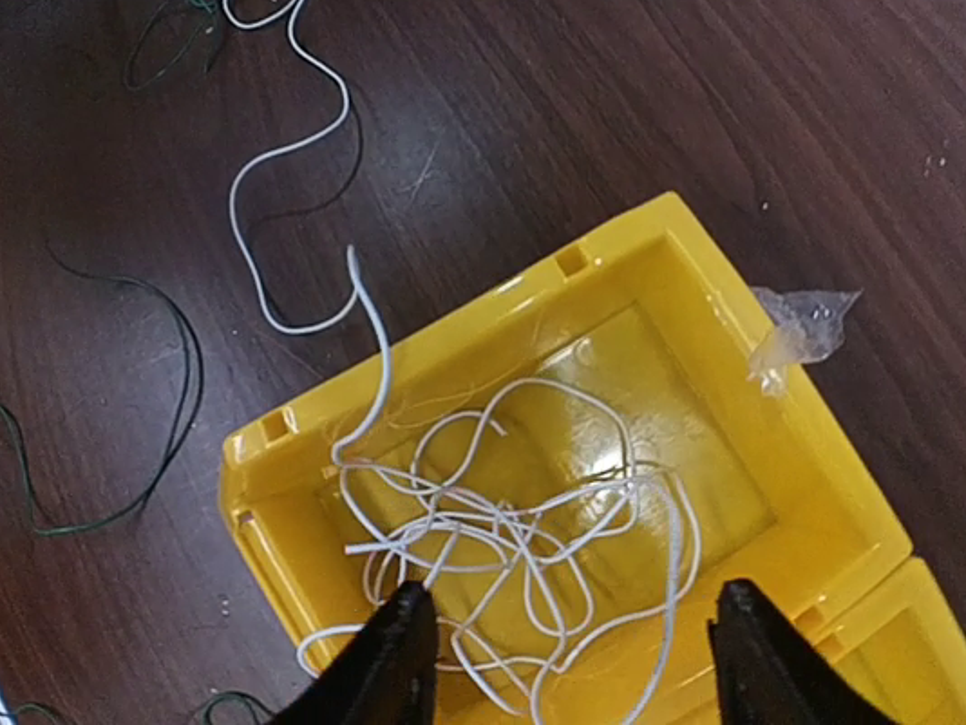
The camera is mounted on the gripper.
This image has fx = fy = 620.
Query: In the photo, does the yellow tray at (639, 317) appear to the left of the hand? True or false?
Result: false
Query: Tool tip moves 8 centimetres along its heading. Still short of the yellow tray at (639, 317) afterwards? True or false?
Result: true
